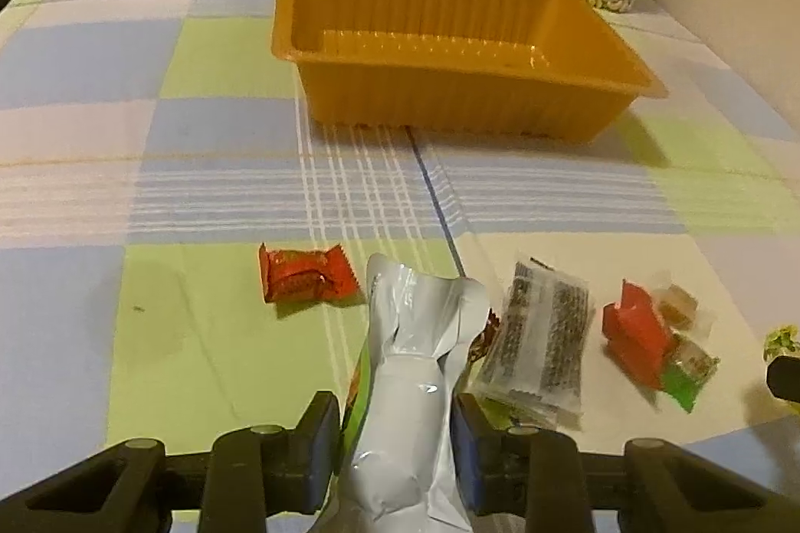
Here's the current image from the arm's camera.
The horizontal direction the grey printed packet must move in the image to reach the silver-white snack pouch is left.
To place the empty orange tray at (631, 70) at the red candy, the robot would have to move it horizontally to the left in the image.
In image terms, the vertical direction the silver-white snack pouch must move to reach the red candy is up.
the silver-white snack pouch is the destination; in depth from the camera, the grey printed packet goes closer
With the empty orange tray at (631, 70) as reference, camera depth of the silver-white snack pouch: closer.
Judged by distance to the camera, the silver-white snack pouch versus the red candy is closer.
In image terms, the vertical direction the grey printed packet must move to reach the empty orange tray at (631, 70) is up.
